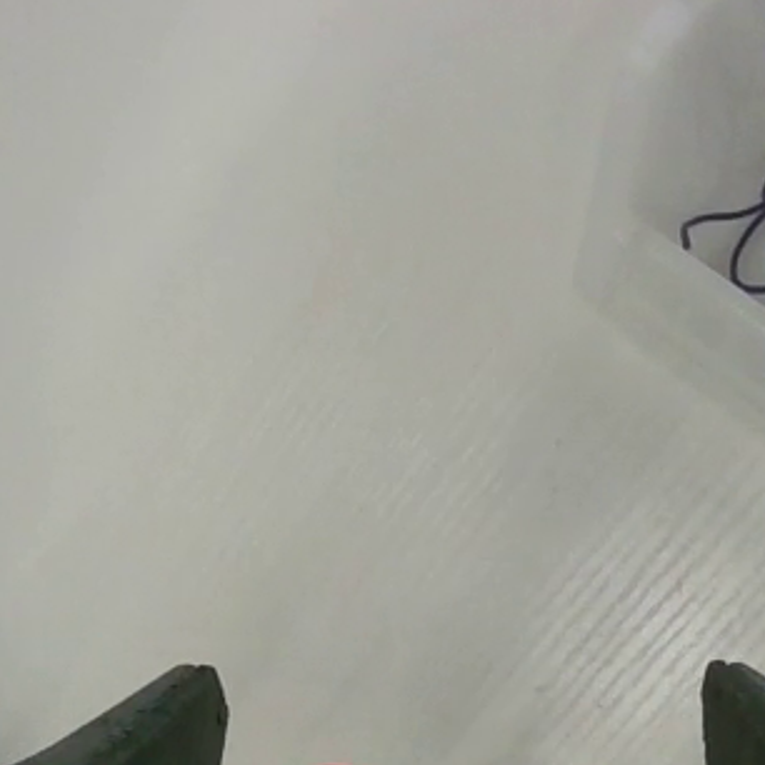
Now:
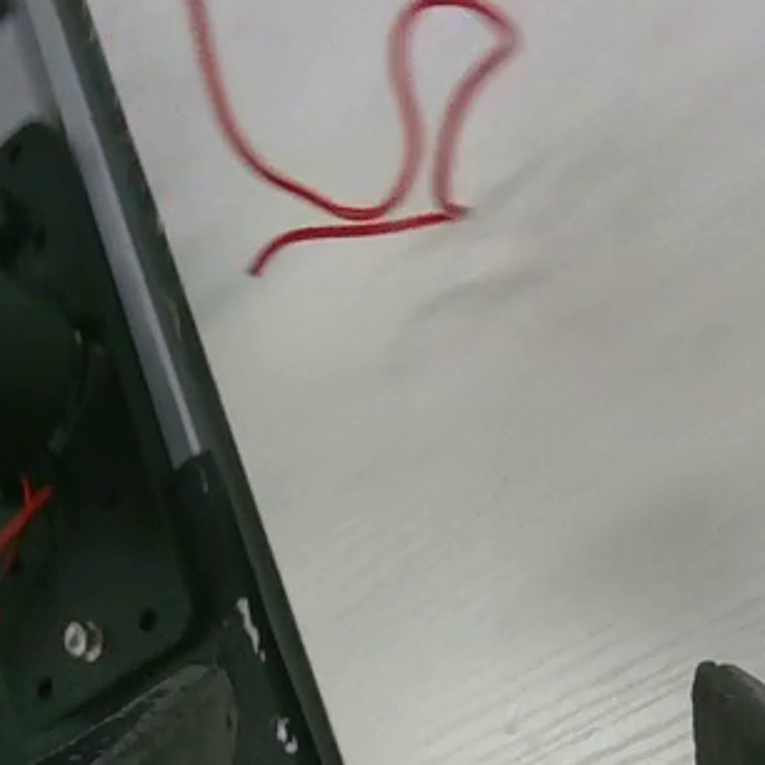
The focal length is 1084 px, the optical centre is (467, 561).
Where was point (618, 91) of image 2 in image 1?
[239, 521]
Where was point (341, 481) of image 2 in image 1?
out of view
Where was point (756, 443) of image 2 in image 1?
out of view
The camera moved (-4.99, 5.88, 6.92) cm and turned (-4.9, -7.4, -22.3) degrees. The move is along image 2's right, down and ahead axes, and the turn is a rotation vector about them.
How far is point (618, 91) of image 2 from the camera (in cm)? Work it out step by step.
In image 1: (239, 521)
Lens distortion: small
With the camera's turn undone = (239, 521) rotated by (4.9, 7.4, 22.3) degrees = (427, 375)
Disparity in y = 375 - 91 = 284 px
Pixels from centre = 375 - 561 = -186 px
Depth = (focal length * move down - pixels from centre * move ahead) / disparity = (1084 * 5.88 - (-186) * 6.92) / 284 = (6373.92 - (-1287.12)) / 284 = 7661.04 / 284 = 27.0 cm
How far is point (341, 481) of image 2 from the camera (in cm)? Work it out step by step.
In image 1: out of view, so can't triangulate
Estimated depth ≈ 28.1 cm
